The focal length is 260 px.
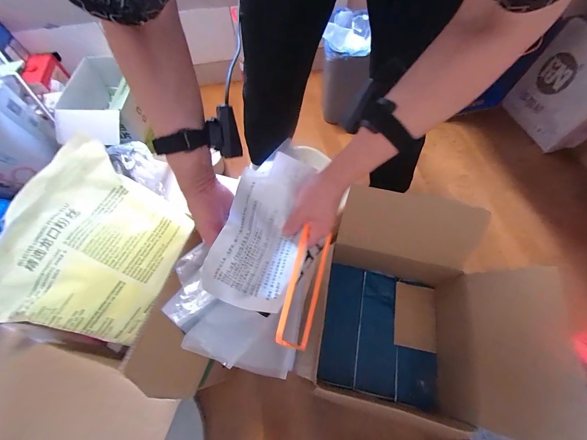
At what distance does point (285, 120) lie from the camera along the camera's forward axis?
1.908 feet

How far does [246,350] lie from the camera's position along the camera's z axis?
332 mm

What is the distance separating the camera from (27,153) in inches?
32.35

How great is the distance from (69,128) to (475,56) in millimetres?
1118

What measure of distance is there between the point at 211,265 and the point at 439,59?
329 mm

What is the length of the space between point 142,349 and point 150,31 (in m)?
0.365

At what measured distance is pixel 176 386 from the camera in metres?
0.361

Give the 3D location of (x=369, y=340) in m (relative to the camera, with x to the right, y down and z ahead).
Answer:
(0.174, 0.278, 0.593)

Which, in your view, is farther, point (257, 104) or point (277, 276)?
point (257, 104)

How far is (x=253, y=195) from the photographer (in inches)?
14.95

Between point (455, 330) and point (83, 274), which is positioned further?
point (455, 330)

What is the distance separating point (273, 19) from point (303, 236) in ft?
1.347

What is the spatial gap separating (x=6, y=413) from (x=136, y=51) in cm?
64.8

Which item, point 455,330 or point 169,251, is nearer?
point 169,251

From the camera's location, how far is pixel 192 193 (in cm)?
35.5

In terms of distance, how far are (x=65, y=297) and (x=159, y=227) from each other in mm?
165

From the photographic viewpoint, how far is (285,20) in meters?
0.477

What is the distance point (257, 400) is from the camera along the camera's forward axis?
662 mm

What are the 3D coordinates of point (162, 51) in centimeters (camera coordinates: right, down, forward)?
(-14.8, -19.1, 29.1)

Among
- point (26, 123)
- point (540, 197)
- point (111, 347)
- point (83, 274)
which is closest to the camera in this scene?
point (83, 274)

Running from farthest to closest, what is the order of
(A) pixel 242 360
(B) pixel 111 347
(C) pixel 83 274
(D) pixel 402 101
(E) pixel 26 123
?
(E) pixel 26 123
(B) pixel 111 347
(C) pixel 83 274
(A) pixel 242 360
(D) pixel 402 101

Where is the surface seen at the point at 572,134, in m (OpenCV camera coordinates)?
(0.984, -0.302, 0.908)

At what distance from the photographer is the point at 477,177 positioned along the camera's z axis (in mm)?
1010
